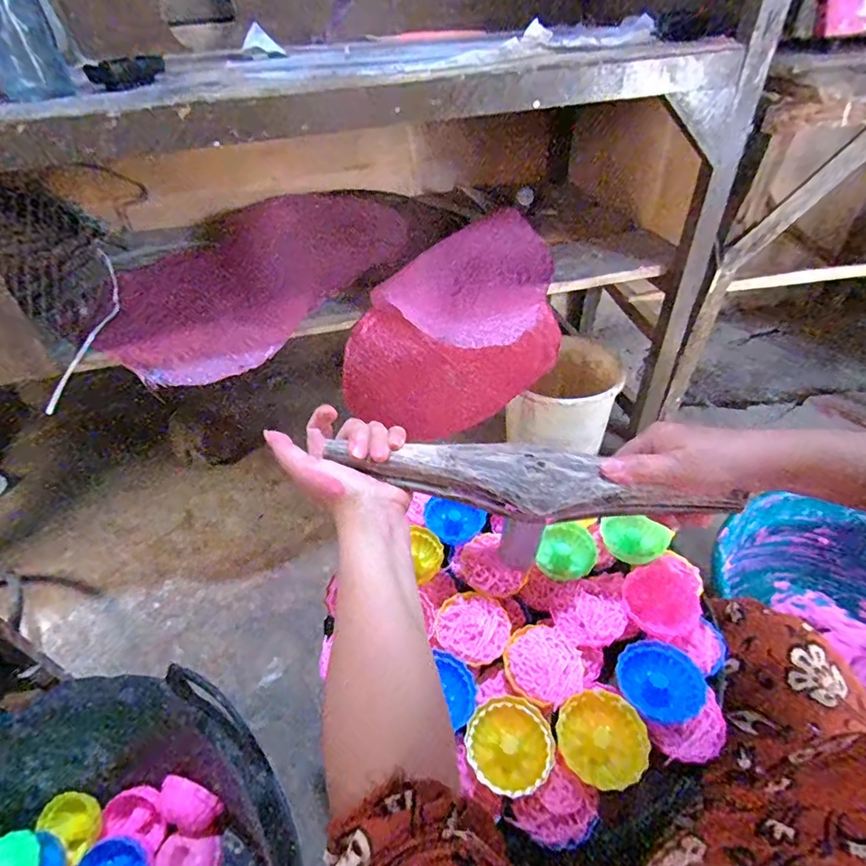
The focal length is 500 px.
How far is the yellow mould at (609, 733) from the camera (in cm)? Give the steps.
Opposite edges: (602, 688), (602, 791)
Real size ≈ 7.5 cm
Size in the image = 791 − 688 = 103 px
Distance = focal length × real size ÷ size in the image = 500 × 7.5 ÷ 103 = 36.4 cm
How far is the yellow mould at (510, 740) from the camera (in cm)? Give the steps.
Opposite edges: (509, 695), (509, 798)
Real size ≈ 7.5 cm
Size in the image = 798 − 695 = 103 px
Distance = focal length × real size ÷ size in the image = 500 × 7.5 ÷ 103 = 36.4 cm
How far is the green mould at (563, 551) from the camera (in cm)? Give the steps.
Opposite edges: (536, 553), (598, 553)
Real size ≈ 6.0 cm
Size in the image = 598 − 536 = 62 px
Distance = focal length × real size ÷ size in the image = 500 × 6.0 ÷ 62 = 48.4 cm
